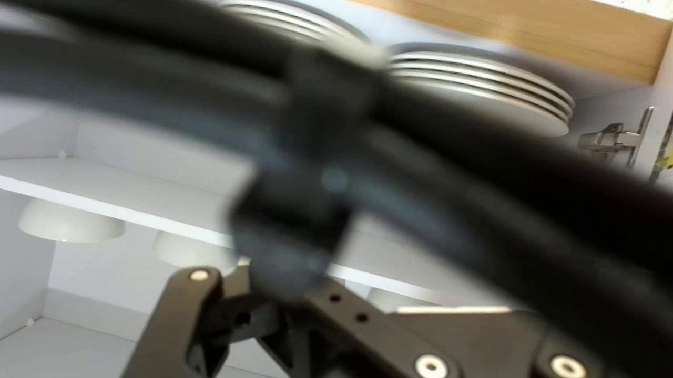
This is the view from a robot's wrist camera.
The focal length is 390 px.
**Can you tell if the surface at (x=387, y=338) is more than 10 centimetres away from the camera? Write 1 for yes and 0 for no.**
0

**how far the surface at (x=185, y=326) from the surface at (x=467, y=352)
Answer in cm. No need to be exact.**
I get 6 centimetres.

**Tell me which of the surface at (x=185, y=326) and the surface at (x=596, y=78) sits nearer to the lens.**
The surface at (x=185, y=326) is nearer the lens.

**Depth reading at the surface at (x=41, y=43)? Answer in cm. No need to be exact.**
7 centimetres or so.

**Am I right that the surface at (x=467, y=352) is closer to the camera than the surface at (x=138, y=296), or not? Write 1 for yes and 0 for no.**
1

